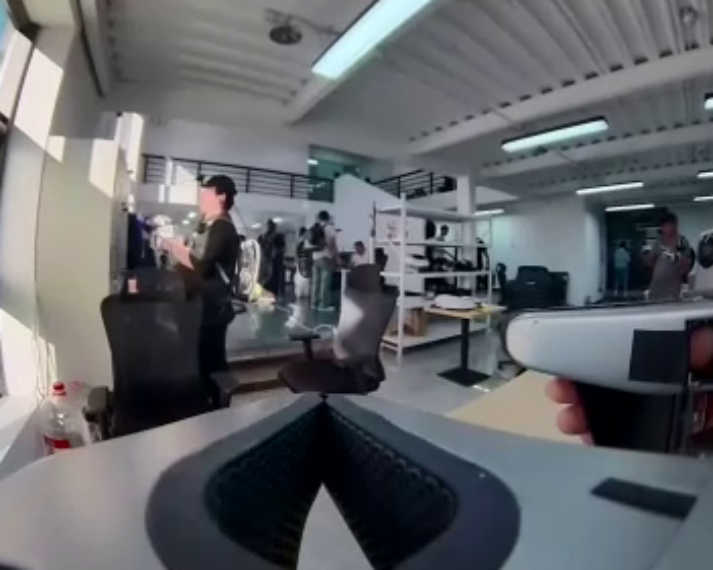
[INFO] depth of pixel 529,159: 419 cm
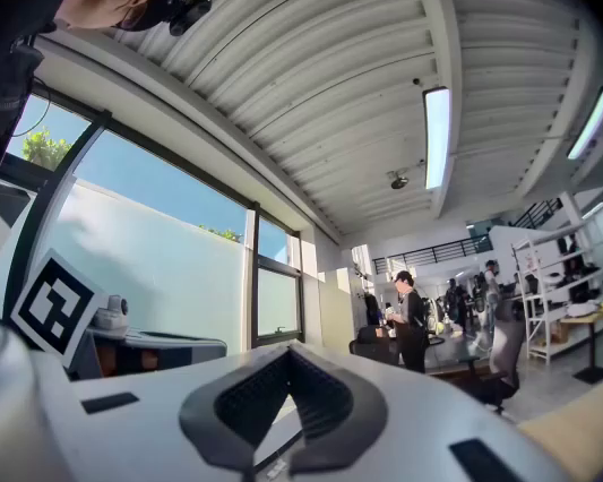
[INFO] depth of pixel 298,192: 210 cm
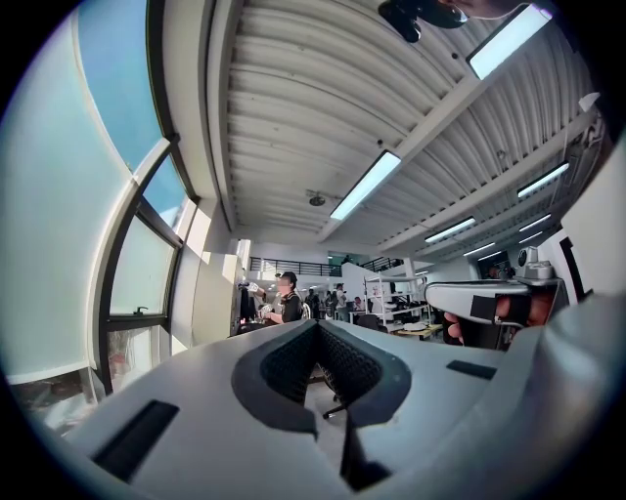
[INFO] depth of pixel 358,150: 140 cm
